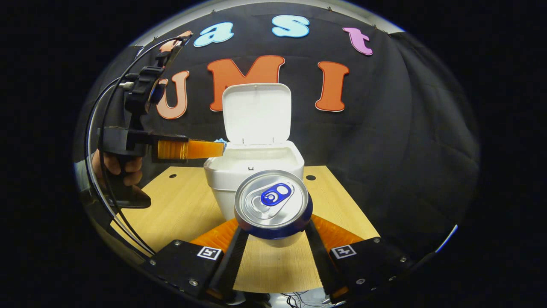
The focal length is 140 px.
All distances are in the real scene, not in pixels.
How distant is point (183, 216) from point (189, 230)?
83 millimetres

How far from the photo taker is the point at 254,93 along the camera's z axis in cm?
31.9

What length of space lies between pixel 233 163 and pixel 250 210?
1.047 ft

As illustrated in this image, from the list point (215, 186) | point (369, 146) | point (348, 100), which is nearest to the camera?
point (215, 186)

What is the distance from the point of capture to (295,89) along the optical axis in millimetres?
514

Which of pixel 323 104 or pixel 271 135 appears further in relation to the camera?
pixel 323 104

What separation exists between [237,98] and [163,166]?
2.681 feet

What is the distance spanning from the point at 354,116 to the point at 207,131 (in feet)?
2.449

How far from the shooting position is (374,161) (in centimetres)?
59.3

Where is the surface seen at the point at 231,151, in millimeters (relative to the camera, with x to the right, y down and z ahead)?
(-125, -21, 388)

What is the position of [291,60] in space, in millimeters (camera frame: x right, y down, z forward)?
(71, -465, 437)

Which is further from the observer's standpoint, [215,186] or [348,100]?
[348,100]

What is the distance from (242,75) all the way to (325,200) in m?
0.692

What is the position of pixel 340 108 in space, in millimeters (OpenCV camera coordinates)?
(313, -267, 552)

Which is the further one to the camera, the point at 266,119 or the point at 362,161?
the point at 362,161

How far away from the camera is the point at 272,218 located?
0.304ft

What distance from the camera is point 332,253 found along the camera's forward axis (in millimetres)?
62

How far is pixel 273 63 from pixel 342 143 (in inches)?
21.93

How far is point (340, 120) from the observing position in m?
0.591

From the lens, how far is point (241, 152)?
396 millimetres

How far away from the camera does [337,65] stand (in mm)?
429

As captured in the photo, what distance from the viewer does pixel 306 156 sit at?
28.19 inches

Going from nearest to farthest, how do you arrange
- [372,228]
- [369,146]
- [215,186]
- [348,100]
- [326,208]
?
[215,186] → [372,228] → [326,208] → [348,100] → [369,146]
